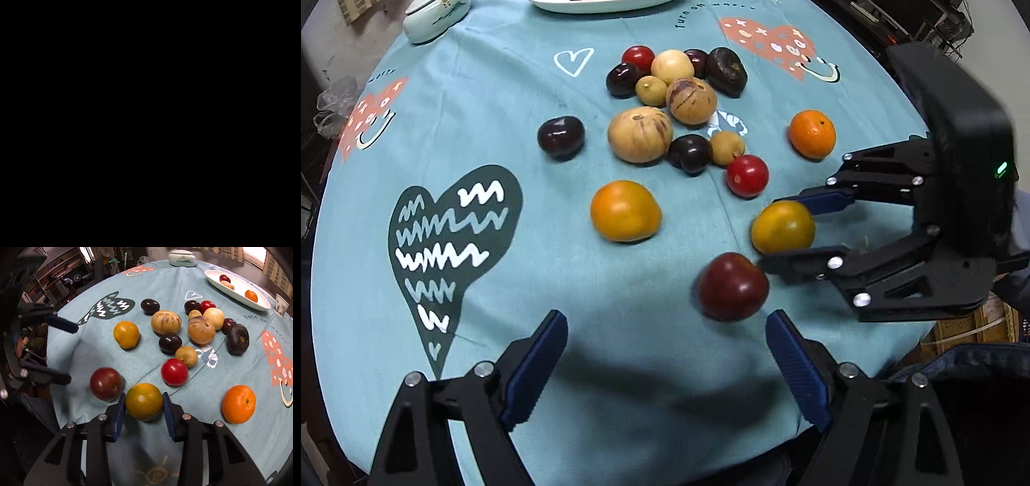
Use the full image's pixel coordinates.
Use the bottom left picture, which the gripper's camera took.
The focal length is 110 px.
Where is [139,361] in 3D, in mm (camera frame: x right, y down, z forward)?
(-7, -7, 151)

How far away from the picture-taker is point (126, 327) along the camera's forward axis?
0.147m

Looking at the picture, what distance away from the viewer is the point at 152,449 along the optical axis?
0.323 ft

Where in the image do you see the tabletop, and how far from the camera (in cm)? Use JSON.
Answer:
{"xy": [211, 394], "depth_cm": 11.7}

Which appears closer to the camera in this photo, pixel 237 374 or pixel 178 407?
pixel 178 407

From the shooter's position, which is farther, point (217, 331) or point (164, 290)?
point (164, 290)

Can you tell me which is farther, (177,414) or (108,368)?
(108,368)

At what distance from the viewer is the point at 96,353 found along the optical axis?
0.171 metres

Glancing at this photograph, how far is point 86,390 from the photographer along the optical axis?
0.470 ft

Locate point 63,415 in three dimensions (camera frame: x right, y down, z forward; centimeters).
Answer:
(-12.7, 7.5, 12.8)

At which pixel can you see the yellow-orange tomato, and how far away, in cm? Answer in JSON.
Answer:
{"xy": [144, 402], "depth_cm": 9.4}

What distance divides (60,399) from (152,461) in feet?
0.535

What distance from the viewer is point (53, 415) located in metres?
0.130

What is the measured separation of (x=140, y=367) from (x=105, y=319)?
140 mm

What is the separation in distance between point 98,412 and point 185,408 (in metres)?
0.107

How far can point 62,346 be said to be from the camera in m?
0.202

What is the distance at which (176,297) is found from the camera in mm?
211

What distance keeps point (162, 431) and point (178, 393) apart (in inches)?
1.86

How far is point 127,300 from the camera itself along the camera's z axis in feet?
0.768
